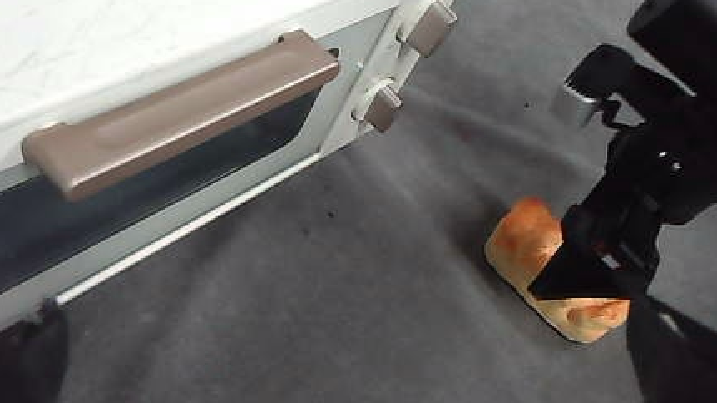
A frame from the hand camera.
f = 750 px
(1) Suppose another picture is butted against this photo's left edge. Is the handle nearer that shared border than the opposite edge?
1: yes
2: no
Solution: 1: yes
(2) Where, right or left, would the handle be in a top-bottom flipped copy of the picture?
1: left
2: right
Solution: 1: left
